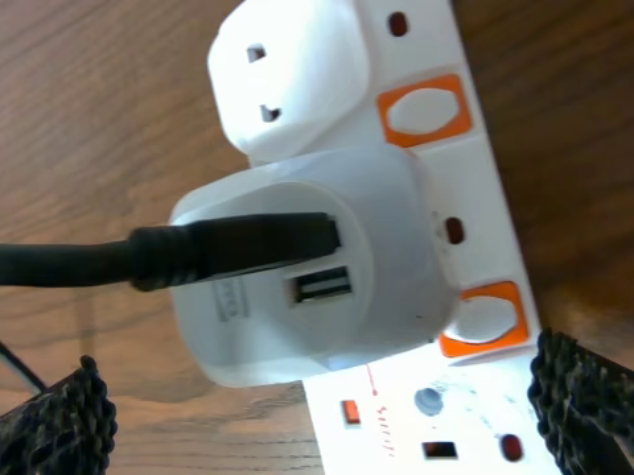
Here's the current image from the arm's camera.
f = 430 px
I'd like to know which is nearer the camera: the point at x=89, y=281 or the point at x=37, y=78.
The point at x=89, y=281

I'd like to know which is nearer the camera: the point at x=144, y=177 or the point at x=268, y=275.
The point at x=268, y=275

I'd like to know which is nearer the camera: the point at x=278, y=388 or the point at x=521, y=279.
The point at x=521, y=279

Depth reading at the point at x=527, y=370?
About 10.5 cm

